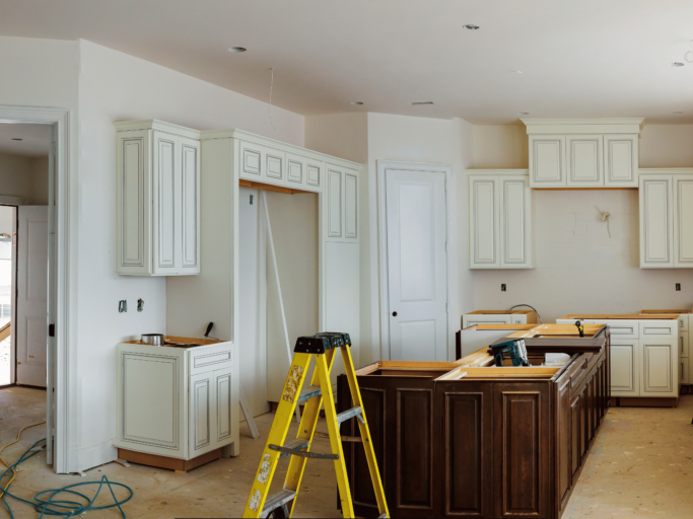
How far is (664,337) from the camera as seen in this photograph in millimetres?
6525

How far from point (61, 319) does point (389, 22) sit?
303cm

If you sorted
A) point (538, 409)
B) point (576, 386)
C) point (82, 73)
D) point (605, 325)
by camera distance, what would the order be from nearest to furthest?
1. point (538, 409)
2. point (576, 386)
3. point (82, 73)
4. point (605, 325)

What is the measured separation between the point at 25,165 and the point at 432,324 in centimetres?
532

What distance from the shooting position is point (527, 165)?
7.74m

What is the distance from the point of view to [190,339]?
532 cm

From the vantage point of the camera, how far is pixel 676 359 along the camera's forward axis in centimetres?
651

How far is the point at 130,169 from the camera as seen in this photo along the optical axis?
16.6ft

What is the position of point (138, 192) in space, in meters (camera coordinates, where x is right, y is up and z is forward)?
(-1.50, 0.49, 5.01)

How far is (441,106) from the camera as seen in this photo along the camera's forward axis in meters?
6.83

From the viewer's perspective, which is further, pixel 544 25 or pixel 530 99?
pixel 530 99

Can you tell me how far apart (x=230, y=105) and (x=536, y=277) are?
13.1ft

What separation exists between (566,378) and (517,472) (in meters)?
0.65

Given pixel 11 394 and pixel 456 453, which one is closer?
pixel 456 453

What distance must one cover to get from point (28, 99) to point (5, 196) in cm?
391

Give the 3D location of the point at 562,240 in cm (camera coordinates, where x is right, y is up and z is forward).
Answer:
(255, 22, 777)

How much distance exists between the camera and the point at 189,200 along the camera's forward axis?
524 cm

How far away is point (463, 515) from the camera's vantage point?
3.50 metres

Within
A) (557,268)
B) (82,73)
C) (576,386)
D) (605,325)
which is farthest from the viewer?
(557,268)

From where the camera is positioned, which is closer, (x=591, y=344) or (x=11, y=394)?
(x=591, y=344)

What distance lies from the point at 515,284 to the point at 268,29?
14.9 ft

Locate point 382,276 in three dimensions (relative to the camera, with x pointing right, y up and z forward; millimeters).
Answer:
(373, -174, 6984)

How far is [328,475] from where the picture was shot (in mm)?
4628
